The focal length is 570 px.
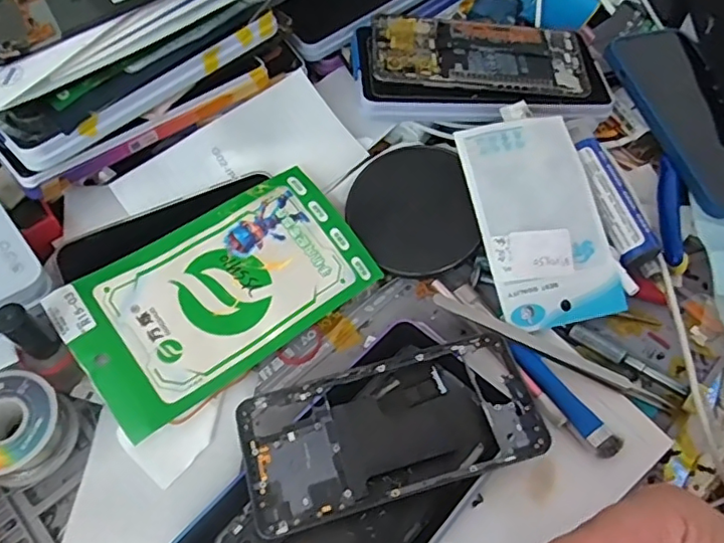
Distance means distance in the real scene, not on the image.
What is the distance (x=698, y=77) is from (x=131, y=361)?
471 millimetres

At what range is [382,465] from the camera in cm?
30.2

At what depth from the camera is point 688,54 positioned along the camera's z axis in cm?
46.5

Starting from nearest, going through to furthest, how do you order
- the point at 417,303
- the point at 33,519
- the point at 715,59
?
the point at 33,519, the point at 417,303, the point at 715,59

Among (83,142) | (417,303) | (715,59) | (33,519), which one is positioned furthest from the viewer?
(715,59)

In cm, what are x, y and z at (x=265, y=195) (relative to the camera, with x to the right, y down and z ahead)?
(-6.4, -5.0, 37.5)

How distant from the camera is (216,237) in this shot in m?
0.361

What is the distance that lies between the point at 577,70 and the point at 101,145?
345mm

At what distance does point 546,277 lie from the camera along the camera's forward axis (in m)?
0.357

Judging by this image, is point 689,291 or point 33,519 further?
point 689,291

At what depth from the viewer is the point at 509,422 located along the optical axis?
0.311m

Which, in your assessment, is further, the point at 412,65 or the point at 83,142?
the point at 412,65

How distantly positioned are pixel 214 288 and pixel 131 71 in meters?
0.145

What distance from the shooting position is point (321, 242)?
369mm

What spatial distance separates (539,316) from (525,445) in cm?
8.4

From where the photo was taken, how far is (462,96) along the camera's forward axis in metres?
0.410

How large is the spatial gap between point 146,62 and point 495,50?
0.823ft

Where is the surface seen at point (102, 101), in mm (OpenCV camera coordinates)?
(-156, -102, 340)

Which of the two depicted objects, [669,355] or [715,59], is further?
[715,59]

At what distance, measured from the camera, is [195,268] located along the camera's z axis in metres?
0.353

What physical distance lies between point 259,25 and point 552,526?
35.8 centimetres

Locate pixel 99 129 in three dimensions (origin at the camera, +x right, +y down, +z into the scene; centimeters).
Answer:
(-15.8, -8.5, 34.0)

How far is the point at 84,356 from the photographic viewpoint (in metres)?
0.313
